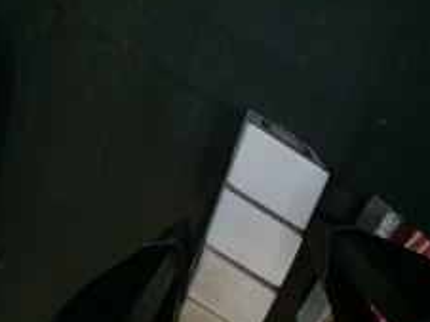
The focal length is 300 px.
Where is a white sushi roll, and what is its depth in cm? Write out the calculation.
Position in the image: (257, 235)
Edge pixels: (205, 229), (290, 264)
Span in the image = √((290 − 205)² + (264 − 229)²) = 92 px
Real span ≈ 3.9 cm
Distance from the camera = focal length × real span ÷ span in the image = 300 × 3.9 ÷ 92 = 12.7 cm
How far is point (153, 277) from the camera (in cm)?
9.2
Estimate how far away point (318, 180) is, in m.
0.124
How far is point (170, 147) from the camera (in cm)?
16.1
